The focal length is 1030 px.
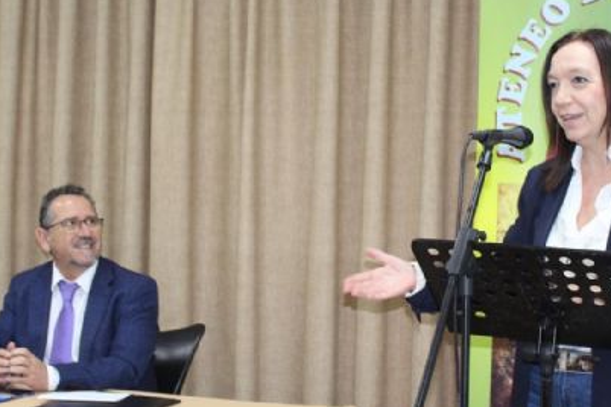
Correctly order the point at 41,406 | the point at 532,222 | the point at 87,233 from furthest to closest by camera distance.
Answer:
the point at 87,233, the point at 41,406, the point at 532,222

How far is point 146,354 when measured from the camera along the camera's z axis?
144 inches

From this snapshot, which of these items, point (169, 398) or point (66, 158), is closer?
point (169, 398)

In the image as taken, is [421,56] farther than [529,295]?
Yes

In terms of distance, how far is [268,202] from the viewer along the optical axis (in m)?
4.60

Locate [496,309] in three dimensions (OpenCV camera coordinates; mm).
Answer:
(411, 227, 2209)

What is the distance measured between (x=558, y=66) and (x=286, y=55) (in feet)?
7.76

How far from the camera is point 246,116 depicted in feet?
15.1

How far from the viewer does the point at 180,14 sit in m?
4.73

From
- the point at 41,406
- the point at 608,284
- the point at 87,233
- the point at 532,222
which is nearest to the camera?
the point at 608,284

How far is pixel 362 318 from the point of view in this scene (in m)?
4.36

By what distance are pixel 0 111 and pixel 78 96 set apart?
395mm

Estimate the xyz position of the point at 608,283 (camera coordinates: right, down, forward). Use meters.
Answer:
(0.59, 0.15, 1.98)

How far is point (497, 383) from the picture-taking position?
12.4 ft

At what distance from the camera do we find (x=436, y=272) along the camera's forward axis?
7.42 feet

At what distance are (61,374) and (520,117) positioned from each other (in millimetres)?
1856

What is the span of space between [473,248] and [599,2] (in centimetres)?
190

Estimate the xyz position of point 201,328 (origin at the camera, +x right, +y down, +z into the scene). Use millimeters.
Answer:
(-386, 465, 3830)

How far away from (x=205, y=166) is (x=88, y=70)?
81 centimetres

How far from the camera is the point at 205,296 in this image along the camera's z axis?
15.4 ft

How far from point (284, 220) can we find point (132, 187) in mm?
749

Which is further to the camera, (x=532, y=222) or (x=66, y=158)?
(x=66, y=158)

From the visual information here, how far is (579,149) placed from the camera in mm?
2431
